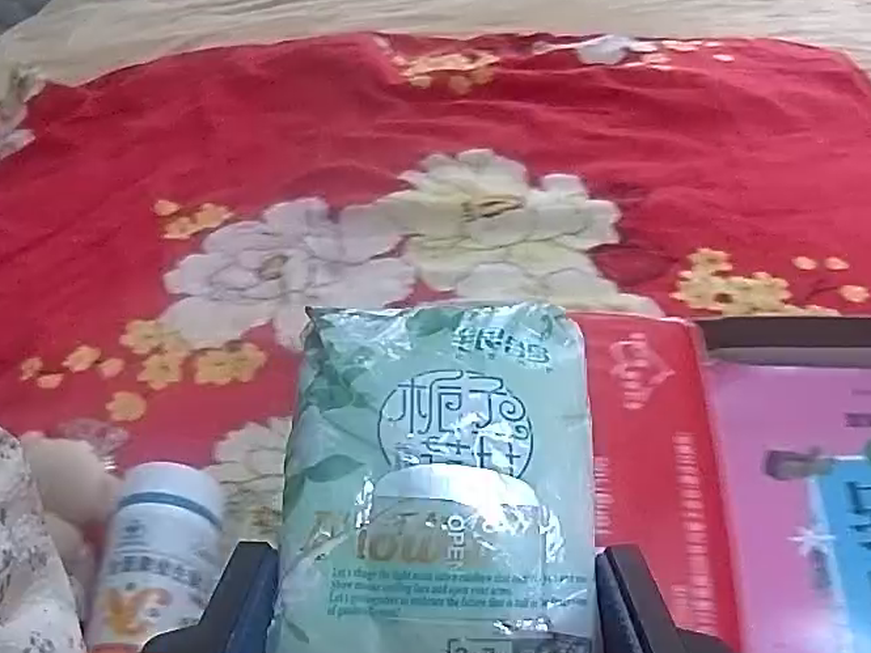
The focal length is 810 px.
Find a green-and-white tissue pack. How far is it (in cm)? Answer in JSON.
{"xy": [435, 631], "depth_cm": 10.8}
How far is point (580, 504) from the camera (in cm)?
12.2
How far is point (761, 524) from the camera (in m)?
0.332
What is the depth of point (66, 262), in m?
0.524
